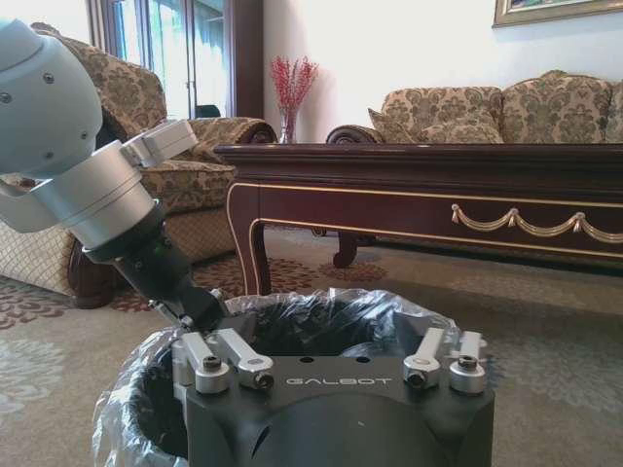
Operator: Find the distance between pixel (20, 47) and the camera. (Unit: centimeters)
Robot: I'd estimate 22.1 cm.
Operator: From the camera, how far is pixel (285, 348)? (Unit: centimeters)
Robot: It's 37.7 cm away.
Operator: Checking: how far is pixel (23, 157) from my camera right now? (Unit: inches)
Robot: Pixel (23, 157) sits about 9.3 in away.
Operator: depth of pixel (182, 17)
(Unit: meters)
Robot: Roughly 3.064 m from the viewpoint.
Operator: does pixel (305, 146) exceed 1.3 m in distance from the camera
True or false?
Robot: False
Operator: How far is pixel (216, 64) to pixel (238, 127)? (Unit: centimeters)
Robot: That's roughly 164.1 cm.
